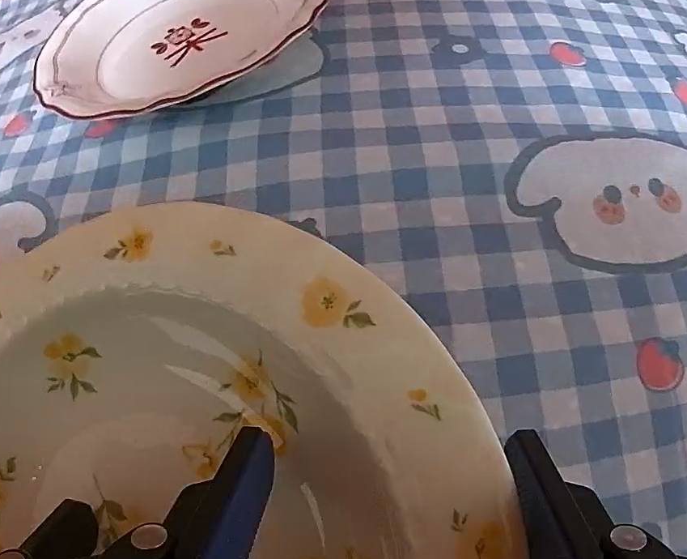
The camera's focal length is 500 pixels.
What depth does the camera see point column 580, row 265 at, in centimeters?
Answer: 19.0
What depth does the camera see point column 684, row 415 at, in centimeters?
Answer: 15.8
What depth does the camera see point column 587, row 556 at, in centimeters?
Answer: 6.7
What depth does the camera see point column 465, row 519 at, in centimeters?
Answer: 9.4
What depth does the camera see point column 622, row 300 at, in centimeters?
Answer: 18.1
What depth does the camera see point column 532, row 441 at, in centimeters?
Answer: 10.1
